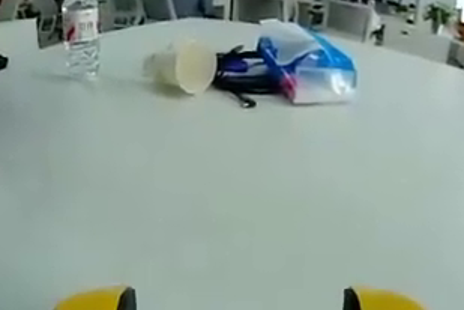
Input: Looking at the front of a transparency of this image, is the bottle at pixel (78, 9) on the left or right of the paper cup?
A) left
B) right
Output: A
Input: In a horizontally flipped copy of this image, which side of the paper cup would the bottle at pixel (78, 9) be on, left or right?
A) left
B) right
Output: B
